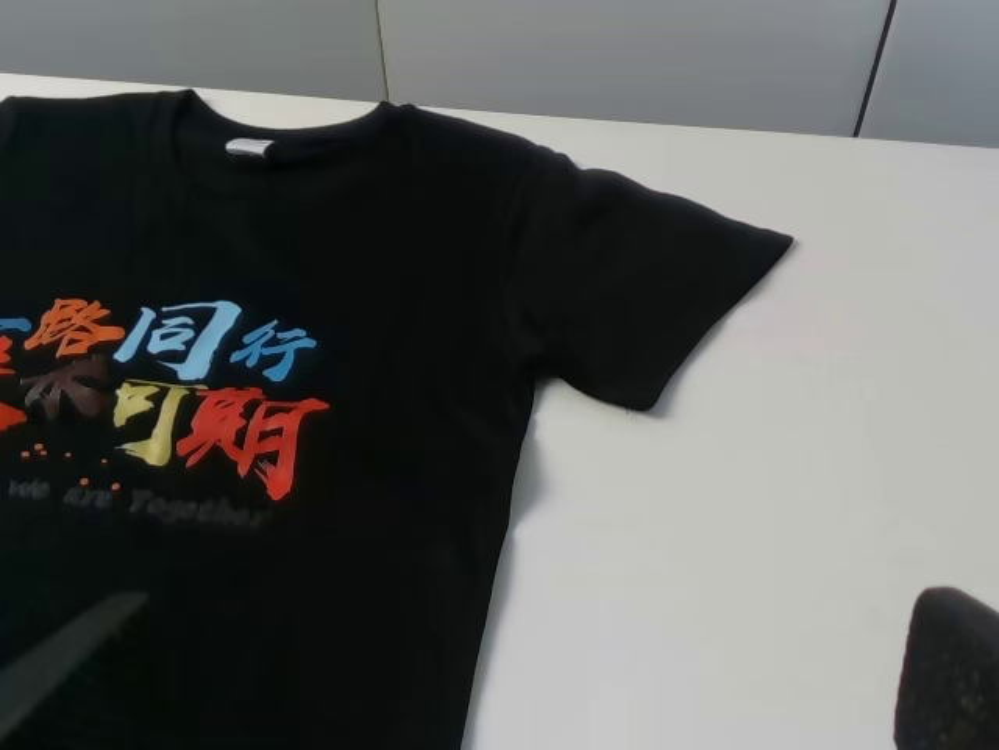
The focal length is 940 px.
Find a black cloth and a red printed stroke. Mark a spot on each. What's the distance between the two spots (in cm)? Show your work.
Black cloth: pixel (278, 347), depth ≈ 51.2 cm
Red printed stroke: pixel (272, 428), depth ≈ 47.3 cm
Gap across the image ≈ 4.3 cm
Depth gap = 51.2 − 47.3 = 3.9 cm
Straight-line distance = √(gap across the image² + depth gap²) = √(4.3² + 3.9²) = 5.8 cm
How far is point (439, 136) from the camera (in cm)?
63.7
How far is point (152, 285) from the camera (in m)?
0.551
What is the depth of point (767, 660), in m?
0.386
